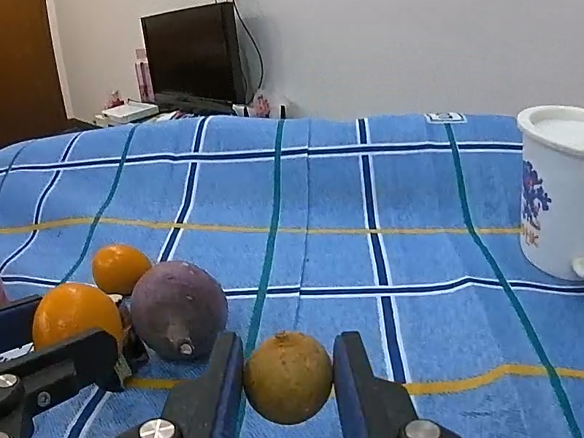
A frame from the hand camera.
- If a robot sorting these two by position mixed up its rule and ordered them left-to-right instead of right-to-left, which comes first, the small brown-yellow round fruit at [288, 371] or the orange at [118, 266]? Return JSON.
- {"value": "the orange"}
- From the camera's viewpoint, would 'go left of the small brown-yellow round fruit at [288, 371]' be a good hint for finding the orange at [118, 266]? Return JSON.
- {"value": "yes"}
